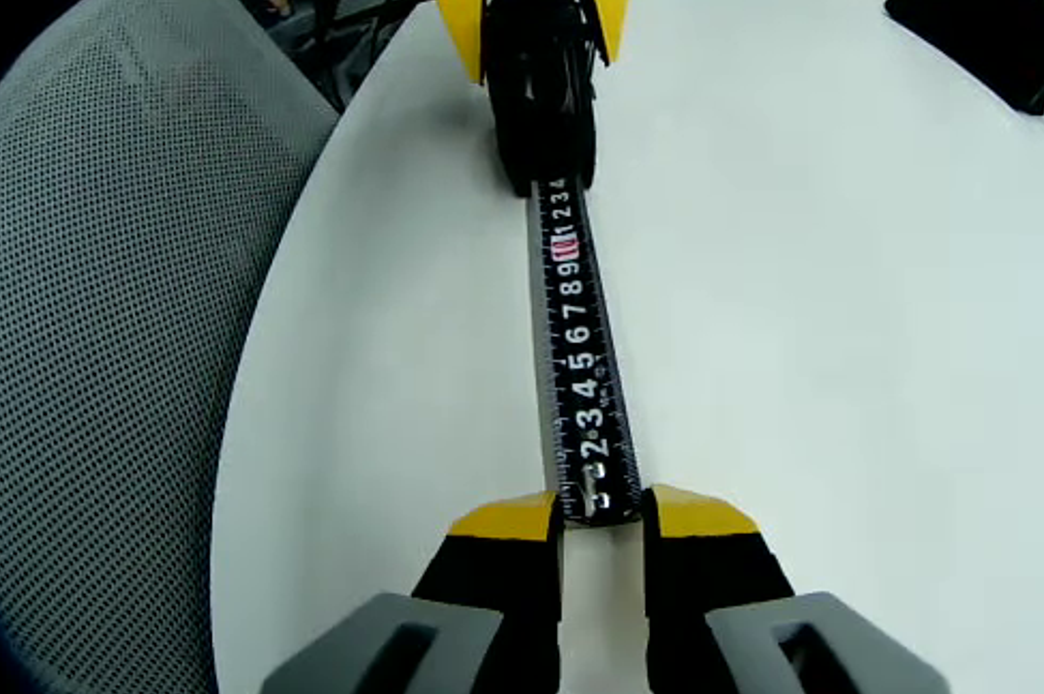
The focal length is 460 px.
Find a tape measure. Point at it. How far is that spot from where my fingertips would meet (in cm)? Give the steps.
Where the fingertips would meet: pixel (603, 489), depth ≈ 12.5 cm
Tape measure: pixel (584, 397), depth ≈ 13.9 cm
Forward = object depth − fingertip depth = 13.9 − 12.5 = 1.4 cm
Right of the fingertips ≈ -0.6 cm
Down from the fingertips ≈ -2.6 cm
Distance = √(forward² + right² + down²) = √(1.4² + (-0.6)² + (-2.6)²) = 3.0 cm
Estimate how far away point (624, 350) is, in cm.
15.9
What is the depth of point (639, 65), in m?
0.289
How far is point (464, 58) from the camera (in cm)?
18.3
